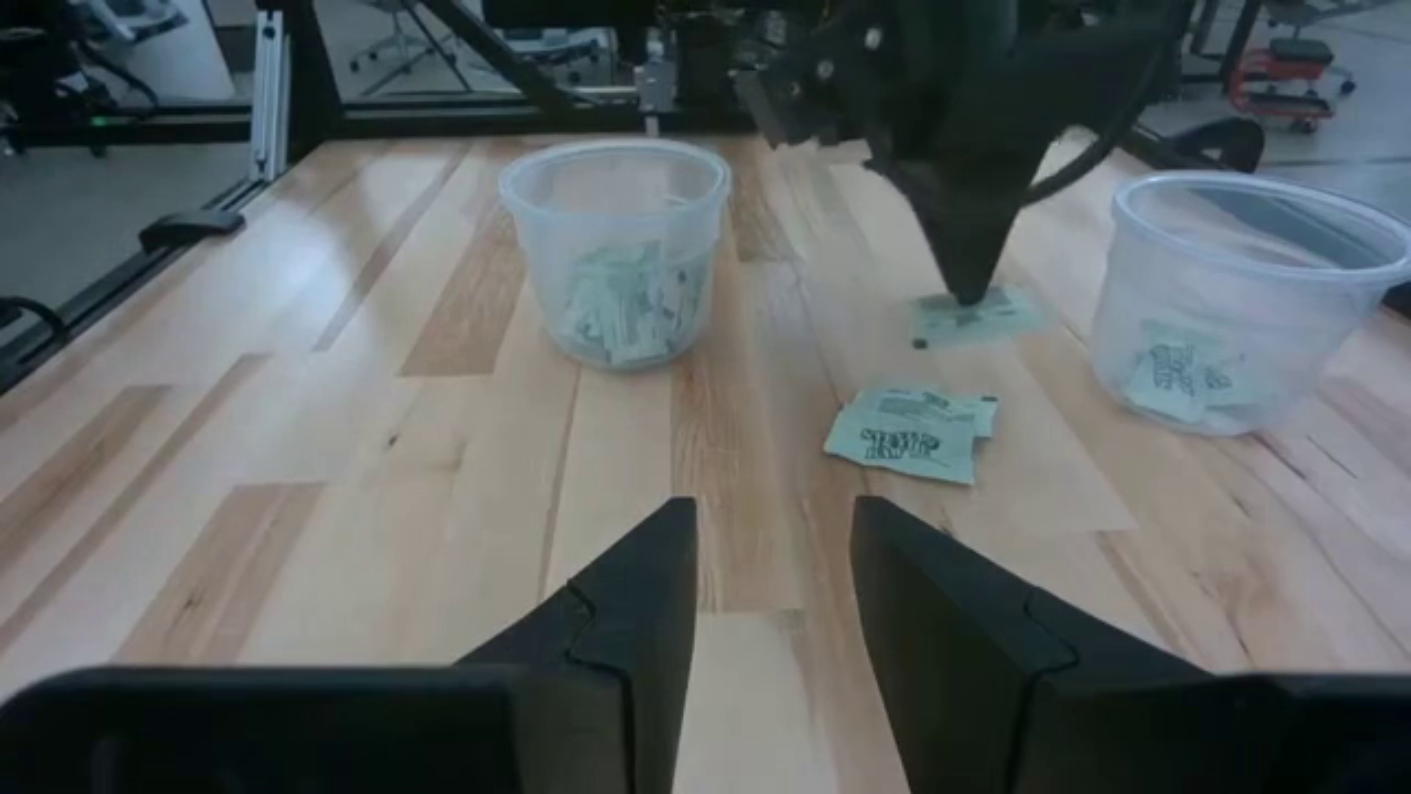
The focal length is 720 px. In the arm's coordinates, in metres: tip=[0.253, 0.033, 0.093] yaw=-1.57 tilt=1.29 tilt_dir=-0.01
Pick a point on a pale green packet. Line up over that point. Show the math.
Pale green packet: at (913, 448)
Spot straight below the gripper: below the picture
Error right in the picture ≈ 0.079 m
Error up in the picture ≈ 0.154 m
Picture right, in the arm's axes = (cos(yaw), sin(yaw)) = (cos(-1.57), sin(-1.57)) = (0.001, -1.000)
Picture up, in the arm's axes = (-sin(yaw), cos(yaw)) = (1.000, 0.001)
Move = error right * picture right + error up * picture up = 0.079 * (0.001, -1.000) + 0.154 * (1.000, 0.001) = (0.154, -0.079) m
Goal = tip + move = (0.253, 0.033) + (0.154, -0.079) = (0.407, -0.046) m
Length of the move = sqrt(0.154^2 + (-0.079)^2) = 0.173 m
Lined up already (within 0.02 m)? 0.173 >= 0.02, so no
